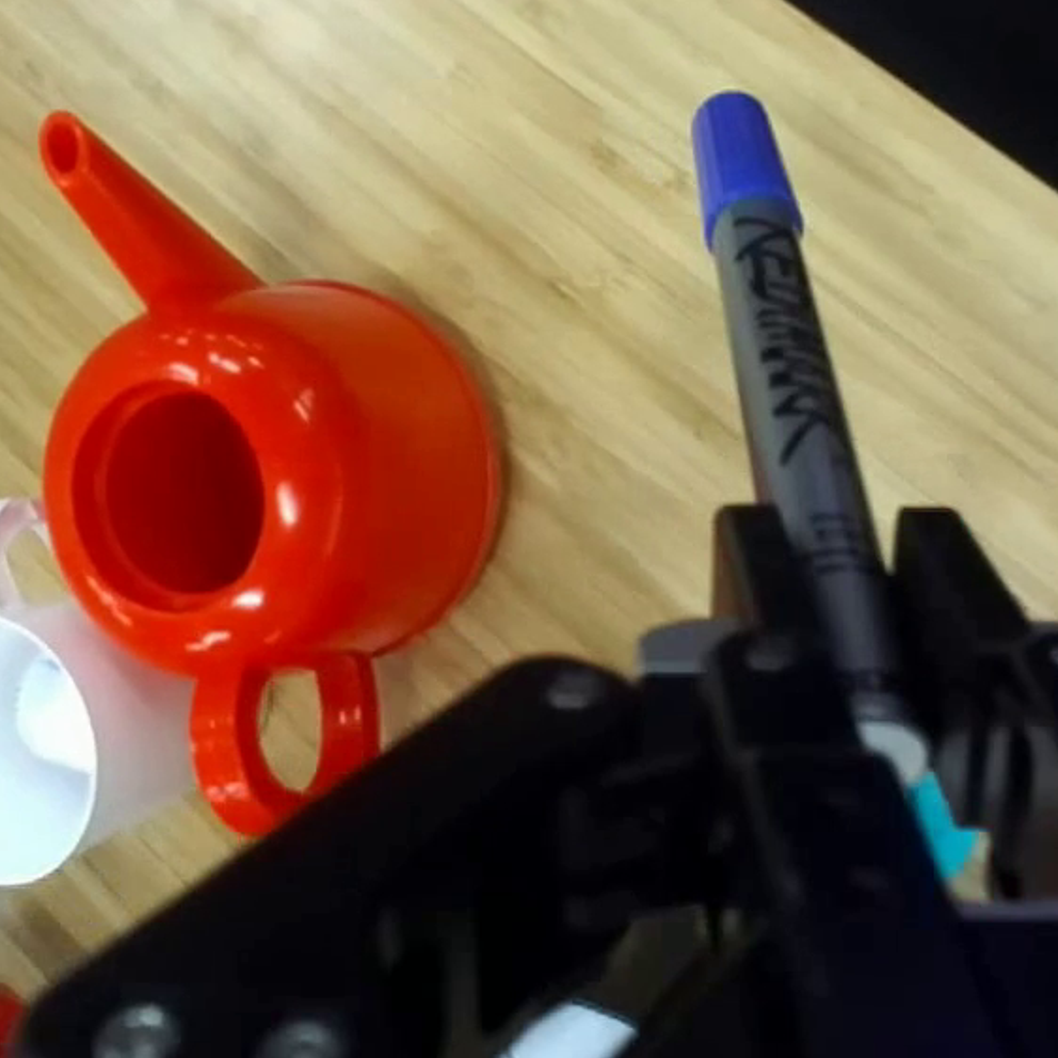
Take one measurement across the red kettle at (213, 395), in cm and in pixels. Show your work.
Physical span ~ 10.8 cm
Edges: (61, 397), (483, 393)
Span in the image = sqrt((483 - 61)**2 + (397 - 393)**2) = 422 px
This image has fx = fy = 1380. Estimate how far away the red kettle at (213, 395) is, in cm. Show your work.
Depth = focal length * physical span / span in the image = 1380 * 10.8 / 422 = 35.3 cm
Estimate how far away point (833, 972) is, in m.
0.08
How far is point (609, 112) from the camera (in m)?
0.38
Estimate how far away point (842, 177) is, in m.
0.36
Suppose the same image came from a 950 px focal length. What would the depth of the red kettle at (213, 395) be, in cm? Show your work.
Depth = focal length * physical span / span in the image = 950 * 10.8 / 422 = 24.3 cm
